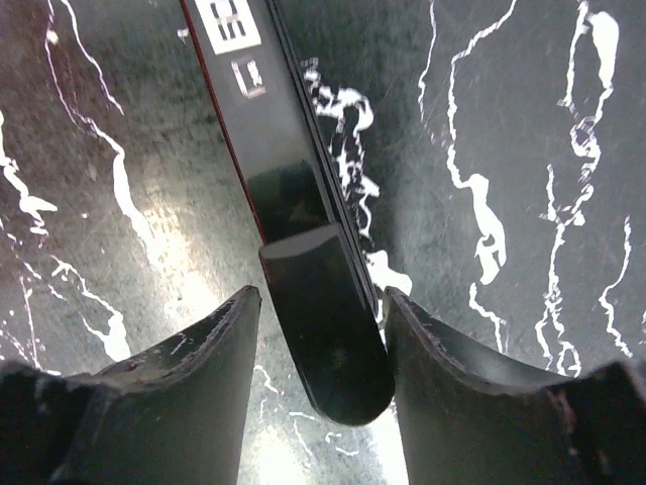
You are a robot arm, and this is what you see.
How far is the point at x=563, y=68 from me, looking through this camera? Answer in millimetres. 156 mm
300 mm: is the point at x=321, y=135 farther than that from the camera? nope
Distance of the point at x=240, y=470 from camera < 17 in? yep
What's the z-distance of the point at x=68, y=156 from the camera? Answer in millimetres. 153 mm
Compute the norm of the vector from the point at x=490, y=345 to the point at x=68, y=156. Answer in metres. 0.208 m
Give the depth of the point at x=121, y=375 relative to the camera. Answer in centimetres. 7.1 cm
